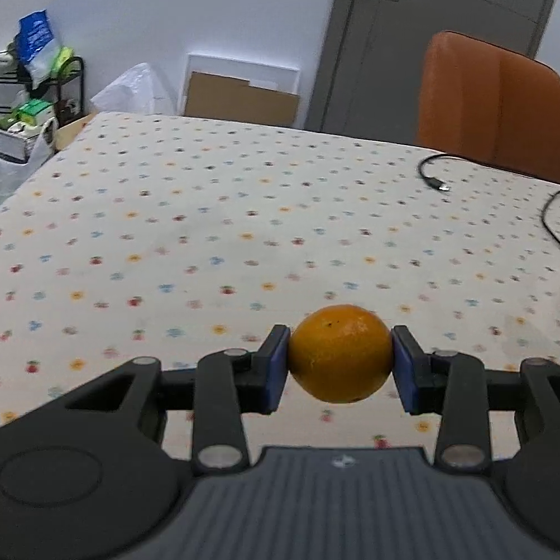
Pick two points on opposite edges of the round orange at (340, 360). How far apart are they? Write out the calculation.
Actual size ≈ 3.2 cm
Edges: (340, 305), (340, 402)
Size in the image = 402 - 305 = 97 px
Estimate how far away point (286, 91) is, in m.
1.512
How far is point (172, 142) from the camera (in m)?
0.371
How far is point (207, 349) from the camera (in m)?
0.197
